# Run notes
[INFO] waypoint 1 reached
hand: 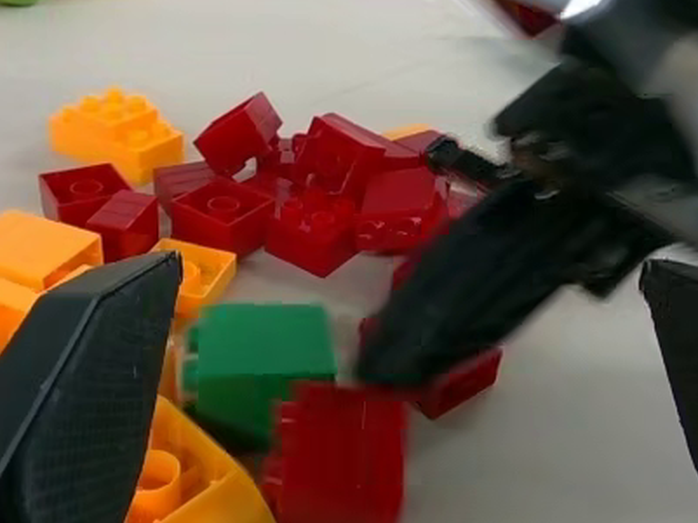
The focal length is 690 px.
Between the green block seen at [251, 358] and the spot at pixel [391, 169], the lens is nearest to the green block seen at [251, 358].
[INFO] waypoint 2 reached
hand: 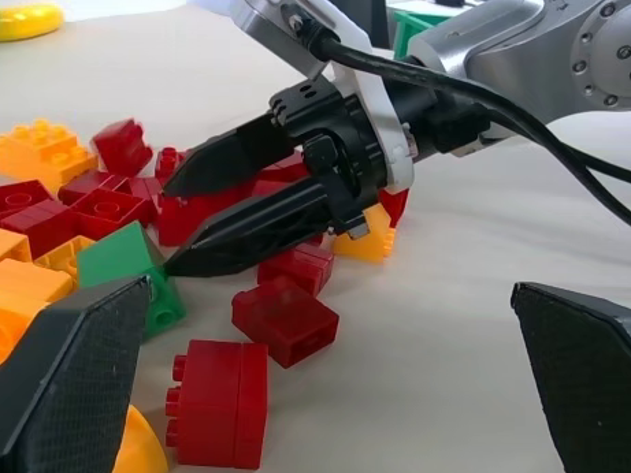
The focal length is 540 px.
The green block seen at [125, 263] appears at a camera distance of 21.2 cm.
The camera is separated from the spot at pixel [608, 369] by 7.5 cm.
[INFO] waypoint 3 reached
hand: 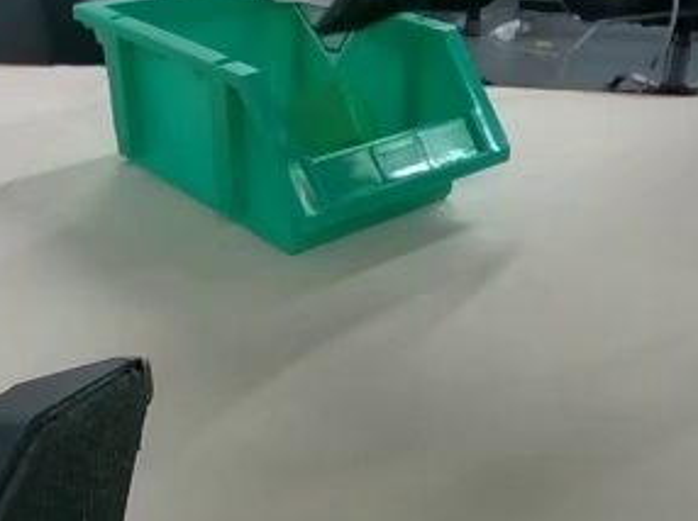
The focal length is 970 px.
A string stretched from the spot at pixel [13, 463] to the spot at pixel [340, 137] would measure 51.8 cm.
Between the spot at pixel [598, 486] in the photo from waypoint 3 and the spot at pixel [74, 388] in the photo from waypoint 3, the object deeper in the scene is the spot at pixel [598, 486] in the photo from waypoint 3.
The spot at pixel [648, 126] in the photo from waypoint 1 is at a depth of 16.5 cm.
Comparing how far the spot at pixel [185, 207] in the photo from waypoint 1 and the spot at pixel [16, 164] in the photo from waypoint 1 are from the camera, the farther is the spot at pixel [16, 164] in the photo from waypoint 1.
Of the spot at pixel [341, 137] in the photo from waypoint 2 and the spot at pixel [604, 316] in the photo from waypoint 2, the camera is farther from the spot at pixel [341, 137] in the photo from waypoint 2.
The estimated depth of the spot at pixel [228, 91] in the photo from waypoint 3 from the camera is 46.2 cm.
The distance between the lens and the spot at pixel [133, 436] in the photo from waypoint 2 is 15.3 cm.
